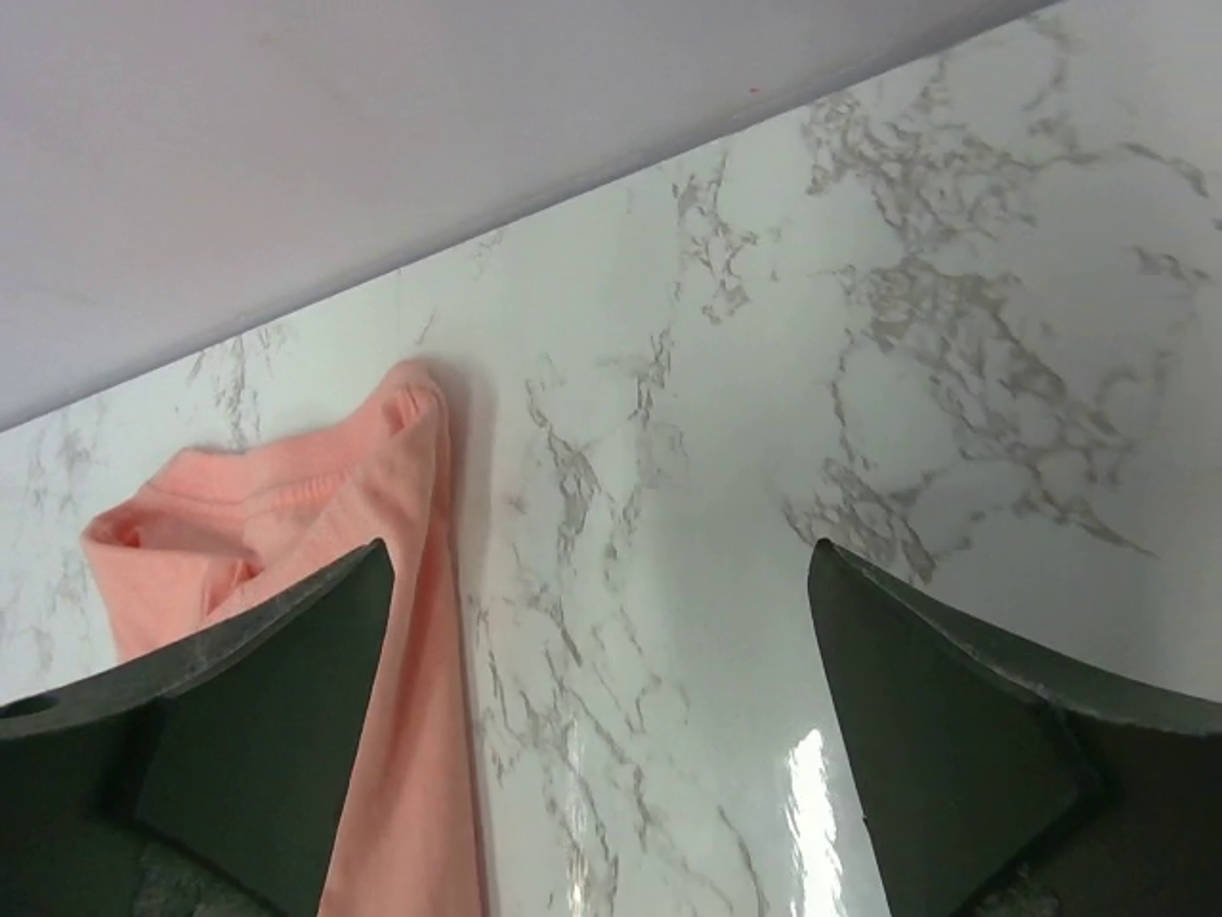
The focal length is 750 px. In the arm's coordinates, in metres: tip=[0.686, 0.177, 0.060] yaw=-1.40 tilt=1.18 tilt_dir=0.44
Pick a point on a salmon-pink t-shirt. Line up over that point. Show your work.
Salmon-pink t-shirt: pixel (226, 526)
Spot straight below the gripper: (688, 576)
Offset right in the image ≈ -0.196 m
Offset up in the image ≈ 0.029 m
Image right, in the arm's axes = (cos(yaw), sin(yaw)) = (cos(-1.40), sin(-1.40)) = (0.170, -0.985)
Image up, in the arm's axes = (-sin(yaw), cos(yaw)) = (0.985, 0.170)
Move = offset right × image right + offset up × image up = -0.196 × (0.170, -0.985) + 0.029 × (0.985, 0.170) = (-0.005, 0.198) m
Target = tip + move = (0.686, 0.177) + (-0.005, 0.198) = (0.681, 0.375) m
Distance to move = √((-0.005)² + 0.198²) = 0.198 m
Already lined up (within 0.02 m)? 0.198 ≥ 0.02, so no
